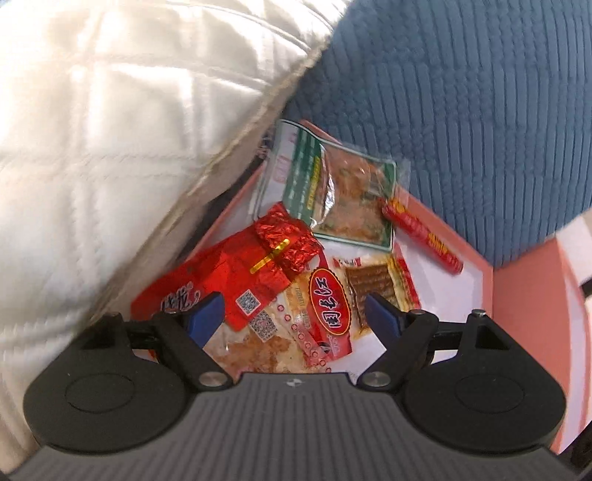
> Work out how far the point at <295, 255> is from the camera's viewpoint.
The point at <295, 255> sits about 212 millimeters away.
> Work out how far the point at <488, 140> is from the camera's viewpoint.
The point at <488, 140> sits about 218 millimeters away.
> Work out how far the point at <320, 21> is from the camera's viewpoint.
The point at <320, 21> sits about 193 millimeters away.
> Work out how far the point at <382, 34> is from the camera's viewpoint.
The point at <382, 34> sits about 185 millimeters away.
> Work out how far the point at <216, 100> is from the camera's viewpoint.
The point at <216, 100> sits about 120 millimeters away.
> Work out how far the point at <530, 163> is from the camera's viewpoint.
The point at <530, 163> sits about 208 millimeters away.
